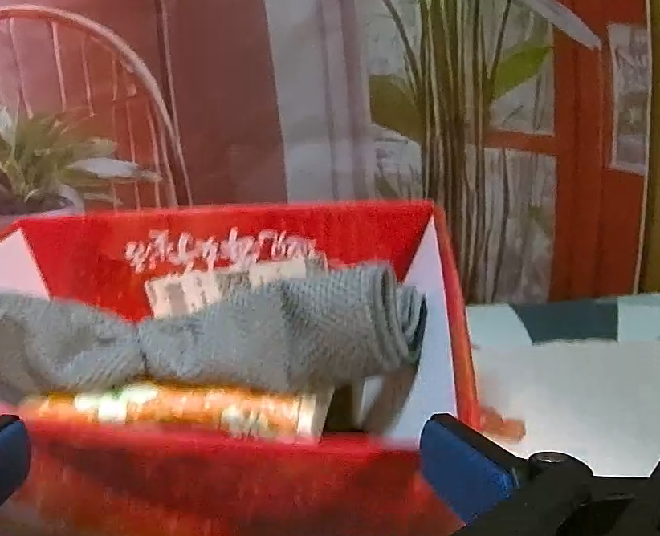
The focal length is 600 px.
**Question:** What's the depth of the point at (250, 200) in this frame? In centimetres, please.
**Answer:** 63.8 centimetres

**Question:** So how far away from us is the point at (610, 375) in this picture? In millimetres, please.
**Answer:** 400 millimetres

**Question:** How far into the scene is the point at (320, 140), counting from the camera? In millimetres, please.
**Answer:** 604 millimetres

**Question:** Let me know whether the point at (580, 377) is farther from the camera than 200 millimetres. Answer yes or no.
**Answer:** Yes

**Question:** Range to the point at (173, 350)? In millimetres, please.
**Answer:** 296 millimetres

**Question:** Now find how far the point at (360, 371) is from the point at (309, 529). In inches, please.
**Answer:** 3.7 inches

